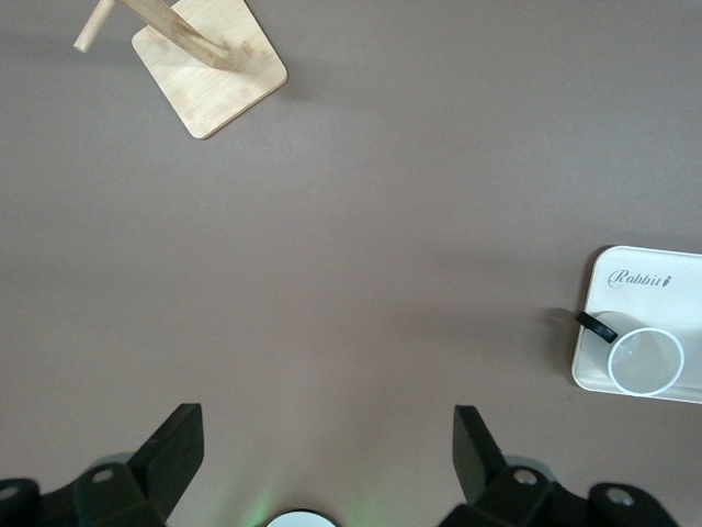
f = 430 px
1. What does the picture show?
A robot's black gripper fingers are over a plain greyish-brown surface with a wooden stand at the top left and a white cup with a black handle on a white tray at the right.
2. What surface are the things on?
A plain greyish-brown surface
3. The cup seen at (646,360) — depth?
604 mm.
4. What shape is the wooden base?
Square with rounded corners
